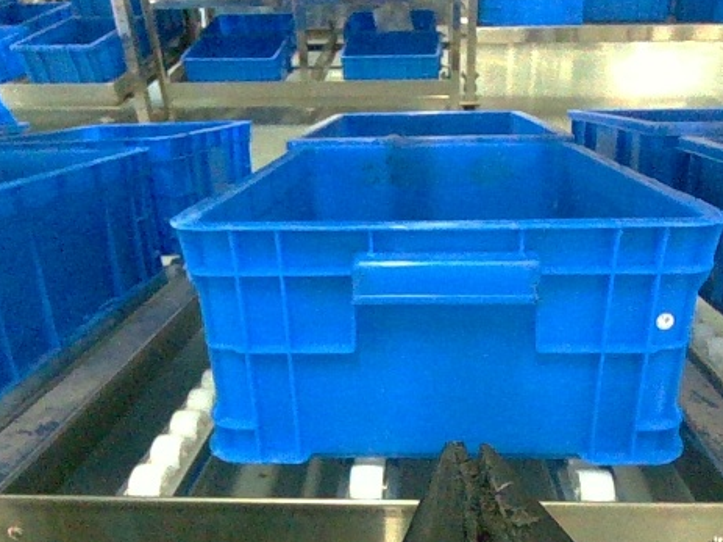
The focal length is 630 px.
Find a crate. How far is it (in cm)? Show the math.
Position in the image: (411, 295)
Edge pixels: (200, 299), (693, 302)
Apparent size = √((693 - 200)² + (302 - 299)²) = 493 px
Physical size ≈ 29.0 cm
Depth = focal length × physical size / apparent size = 630 × 29.0 / 493 = 37.1 cm
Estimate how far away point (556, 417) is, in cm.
39.5
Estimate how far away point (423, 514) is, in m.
0.08
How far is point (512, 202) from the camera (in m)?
0.76
